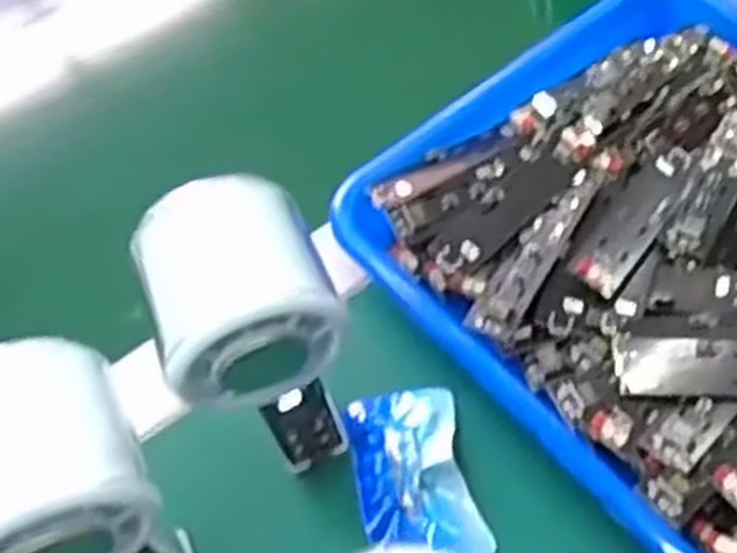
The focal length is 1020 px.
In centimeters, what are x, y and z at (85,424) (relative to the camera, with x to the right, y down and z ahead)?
(-8.1, 4.3, 33.5)

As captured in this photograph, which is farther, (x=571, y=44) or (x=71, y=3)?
(x=71, y=3)

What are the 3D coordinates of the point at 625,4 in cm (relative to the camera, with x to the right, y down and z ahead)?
(14.0, -14.9, 53.9)

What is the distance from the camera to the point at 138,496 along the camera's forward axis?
0.332 m

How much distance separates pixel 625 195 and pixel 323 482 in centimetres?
18.6

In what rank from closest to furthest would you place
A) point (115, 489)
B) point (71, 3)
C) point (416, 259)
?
point (115, 489), point (416, 259), point (71, 3)

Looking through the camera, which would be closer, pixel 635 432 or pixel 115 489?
pixel 115 489

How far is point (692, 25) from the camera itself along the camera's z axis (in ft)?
1.764

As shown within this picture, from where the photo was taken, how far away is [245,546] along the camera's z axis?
1.488 ft

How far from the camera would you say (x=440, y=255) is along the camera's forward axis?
46.5 cm

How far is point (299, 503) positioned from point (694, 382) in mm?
174

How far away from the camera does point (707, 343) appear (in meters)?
0.419

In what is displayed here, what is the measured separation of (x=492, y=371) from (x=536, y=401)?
22 mm

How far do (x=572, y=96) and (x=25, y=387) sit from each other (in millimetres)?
304

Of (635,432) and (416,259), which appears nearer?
(635,432)

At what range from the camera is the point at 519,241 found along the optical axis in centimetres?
46.7

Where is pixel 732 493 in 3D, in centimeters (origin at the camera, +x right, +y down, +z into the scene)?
(14.1, 8.5, 38.7)

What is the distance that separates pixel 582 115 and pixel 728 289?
5.06 inches

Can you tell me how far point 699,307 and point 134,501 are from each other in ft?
0.785

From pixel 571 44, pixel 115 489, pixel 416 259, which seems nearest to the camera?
pixel 115 489

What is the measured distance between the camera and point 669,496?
15.46 inches

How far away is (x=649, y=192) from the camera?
46.9cm

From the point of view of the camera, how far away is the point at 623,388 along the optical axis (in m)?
0.417
